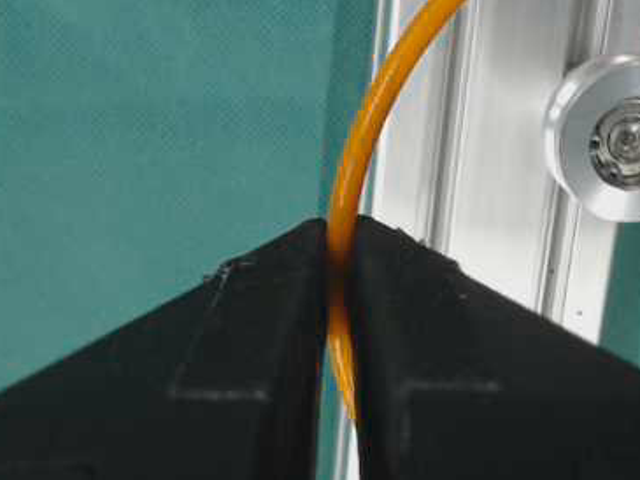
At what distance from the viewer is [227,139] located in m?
0.281

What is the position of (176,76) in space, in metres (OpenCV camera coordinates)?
(-0.035, -0.040, 0.275)

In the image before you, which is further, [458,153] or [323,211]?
[323,211]

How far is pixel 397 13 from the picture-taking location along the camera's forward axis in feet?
0.808

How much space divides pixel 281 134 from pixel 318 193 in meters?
0.018

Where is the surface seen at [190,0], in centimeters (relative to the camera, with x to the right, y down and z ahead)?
(-3.1, -5.7, 26.9)

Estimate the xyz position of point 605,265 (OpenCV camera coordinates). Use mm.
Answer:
(68, 6, 270)

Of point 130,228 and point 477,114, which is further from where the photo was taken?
point 130,228

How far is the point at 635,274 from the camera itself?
30.4cm

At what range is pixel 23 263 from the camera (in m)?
0.289

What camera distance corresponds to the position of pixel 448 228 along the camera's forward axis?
0.265 metres

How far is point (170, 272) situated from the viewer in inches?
11.53

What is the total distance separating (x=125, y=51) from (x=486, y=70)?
86 millimetres

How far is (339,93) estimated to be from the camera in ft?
0.918

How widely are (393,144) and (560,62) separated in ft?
0.136

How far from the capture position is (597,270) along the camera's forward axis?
270 mm

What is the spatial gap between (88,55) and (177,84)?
2.2 cm

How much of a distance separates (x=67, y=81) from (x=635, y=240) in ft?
0.497

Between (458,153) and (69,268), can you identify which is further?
(69,268)

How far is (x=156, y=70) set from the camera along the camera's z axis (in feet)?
0.899

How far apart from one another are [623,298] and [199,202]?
0.382 ft
